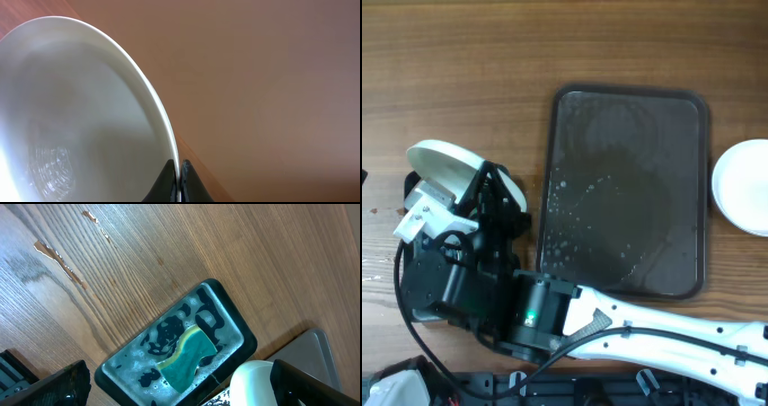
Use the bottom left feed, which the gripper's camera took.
how far sideways is the basin at column 227, row 310 from the tool tip
Report lengths in m.
Answer: 0.099 to the right
How far away along the pointing direction is the basin at column 227, row 310 from the gripper fingertips? Report lengths in m. Number only.
Answer: 0.266
